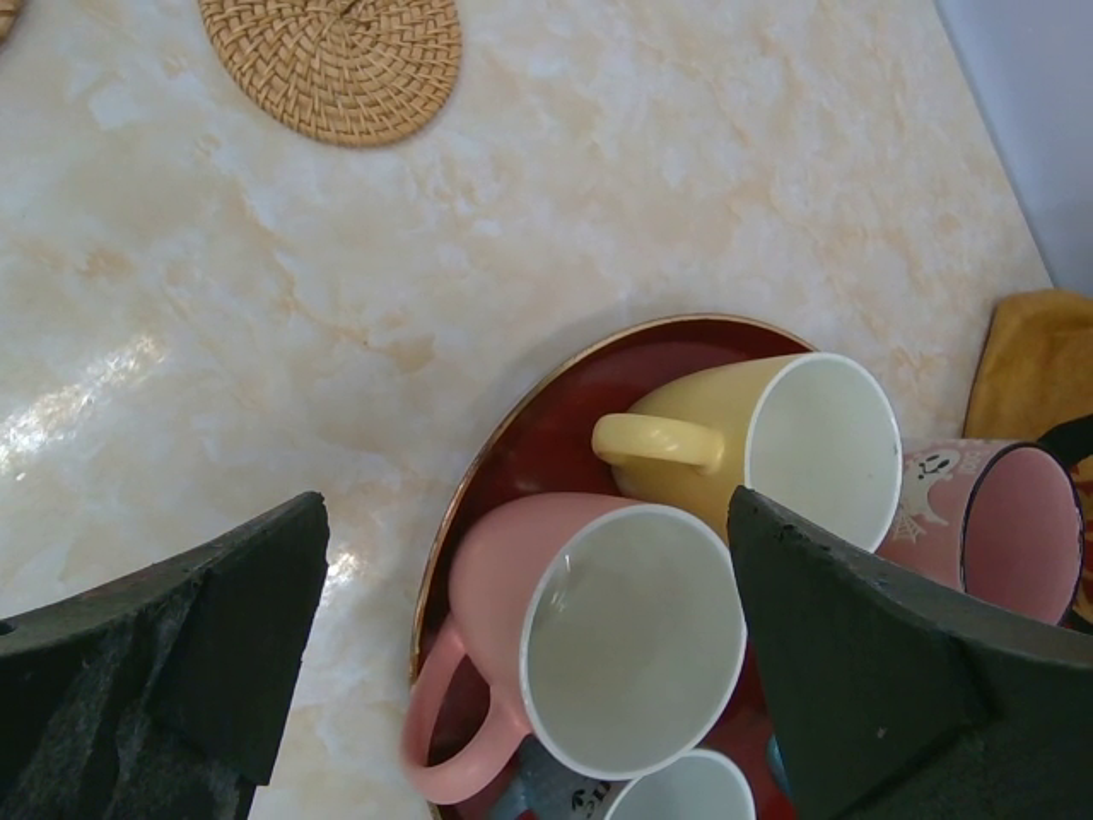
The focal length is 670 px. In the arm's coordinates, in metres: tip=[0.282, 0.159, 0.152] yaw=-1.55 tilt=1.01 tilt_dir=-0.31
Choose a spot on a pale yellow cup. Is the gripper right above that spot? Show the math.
Pale yellow cup: at (794, 427)
Going straight down, the gripper lands at: (377, 483)
Offset right in the image ≈ 0.153 m
Offset up in the image ≈ 0.023 m
Image right, in the arm's axes = (cos(yaw), sin(yaw)) = (cos(-1.55), sin(-1.55)) = (0.021, -1.000)
Image up, in the arm's axes = (-sin(yaw), cos(yaw)) = (1.000, 0.021)
Move = offset right × image right + offset up × image up = 0.153 × (0.021, -1.000) + 0.023 × (1.000, 0.021) = (0.026, -0.153) m
Target = tip + move = (0.282, 0.159) + (0.026, -0.153) = (0.308, 0.006) m
Length of the move = √(0.026² + (-0.153)²) = 0.155 m
Lined up (within 0.02 m)? 0.155 ≥ 0.02, so no
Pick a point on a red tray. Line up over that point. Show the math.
Red tray: at (537, 451)
Going straight down, the gripper lands at: (377, 483)
Offset right in the image ≈ 0.068 m
Offset up in the image ≈ 0.014 m
Image right, in the arm's axes = (cos(yaw), sin(yaw)) = (cos(-1.55), sin(-1.55)) = (0.021, -1.000)
Image up, in the arm's axes = (-sin(yaw), cos(yaw)) = (1.000, 0.021)
Move = offset right × image right + offset up × image up = 0.068 × (0.021, -1.000) + 0.014 × (1.000, 0.021) = (0.015, -0.068) m
Target = tip + move = (0.282, 0.159) + (0.015, -0.068) = (0.297, 0.091) m
Length of the move = √(0.015² + (-0.068)²) = 0.070 m
Lined up before moving (within 0.02 m)? 0.070 ≥ 0.02, so no
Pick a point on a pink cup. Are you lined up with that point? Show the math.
Pink cup: at (987, 525)
Going straight down, the gripper lands at: (377, 483)
Offset right in the image ≈ 0.250 m
Offset up in the image ≈ -0.019 m
Image right, in the arm's axes = (cos(yaw), sin(yaw)) = (cos(-1.55), sin(-1.55)) = (0.021, -1.000)
Image up, in the arm's axes = (-sin(yaw), cos(yaw)) = (1.000, 0.021)
Move = offset right × image right + offset up × image up = 0.250 × (0.021, -1.000) + (-0.019) × (1.000, 0.021) = (-0.014, -0.250) m
Target = tip + move = (0.282, 0.159) + (-0.014, -0.250) = (0.268, -0.091) m
Length of the move = √((-0.014)² + (-0.250)²) = 0.250 m
Lined up (within 0.02 m)? 0.250 ≥ 0.02, so no
